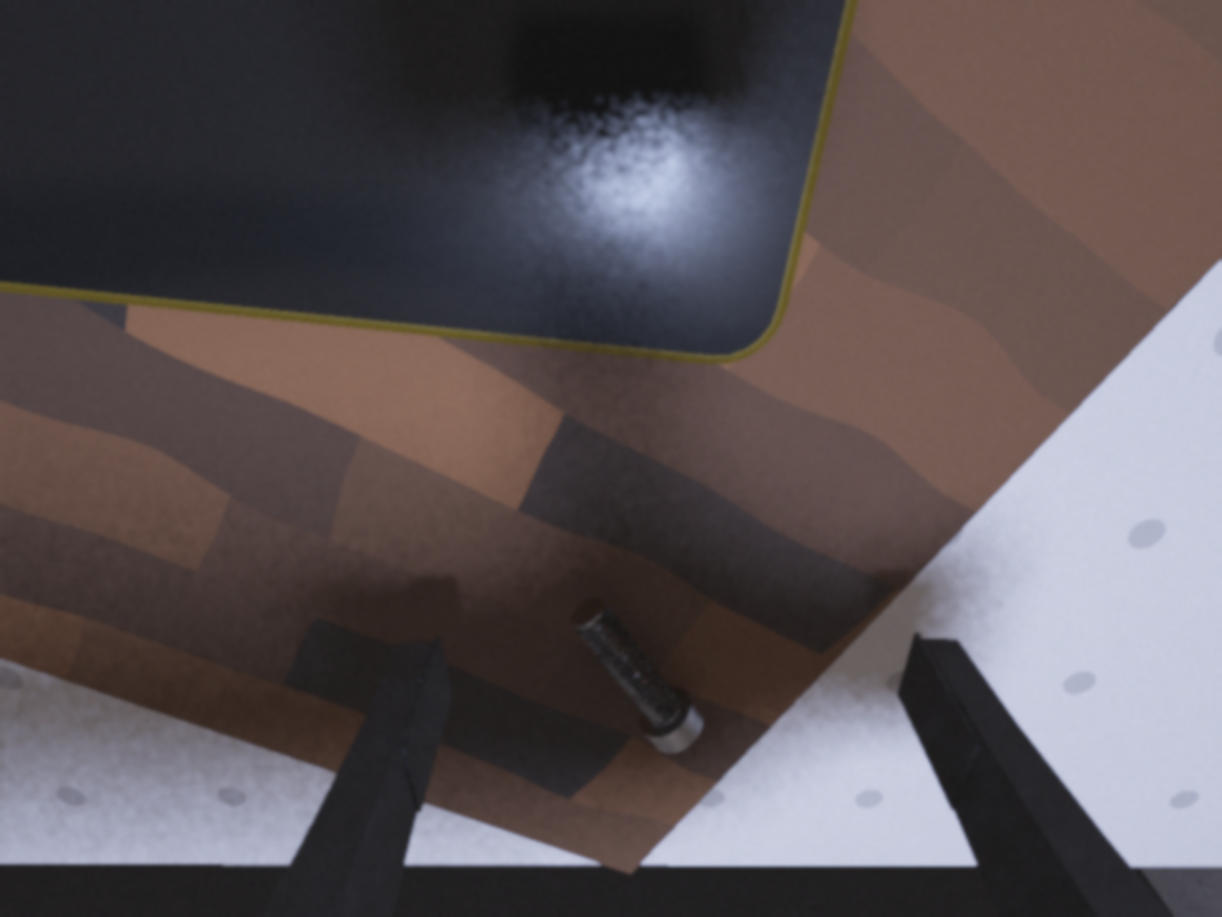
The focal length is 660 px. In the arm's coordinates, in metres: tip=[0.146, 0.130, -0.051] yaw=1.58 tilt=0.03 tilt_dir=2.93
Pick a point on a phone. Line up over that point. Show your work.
Phone: at (424, 163)
Where the gripper would land: (666, 596)
Gap right in the image ~ -0.035 m
Gap up in the image ~ 0.081 m
Image right, in the arm's axes = (cos(yaw), sin(yaw)) = (cos(1.58), sin(1.58)) = (-0.009, 1.000)
Image up, in the arm's axes = (-sin(yaw), cos(yaw)) = (-1.000, -0.009)
Move = gap right * image right + gap up * image up = -0.035 * (-0.009, 1.000) + 0.081 * (-1.000, -0.009) = (-0.081, -0.036) m
New position = tip + move = (0.146, 0.130) + (-0.081, -0.036) = (0.065, 0.094) m
Length of the move = sqrt((-0.081)**2 + (-0.036)**2) = 0.089 m
Lined up already (within 0.02 m)? 0.089 >= 0.02, so no
